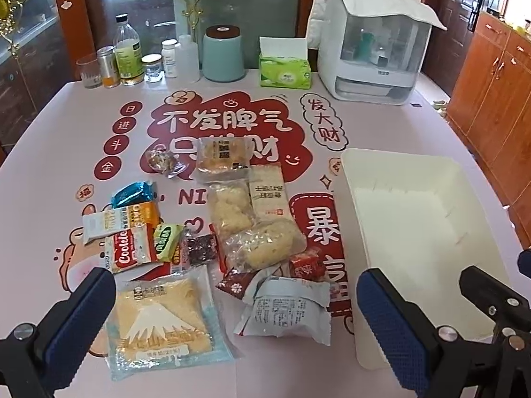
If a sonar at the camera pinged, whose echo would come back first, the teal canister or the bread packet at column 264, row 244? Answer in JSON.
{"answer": "the bread packet"}

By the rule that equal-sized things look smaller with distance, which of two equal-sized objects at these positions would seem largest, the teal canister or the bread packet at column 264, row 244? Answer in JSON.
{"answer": "the bread packet"}

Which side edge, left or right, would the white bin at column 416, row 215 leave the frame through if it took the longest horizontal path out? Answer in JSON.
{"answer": "left"}

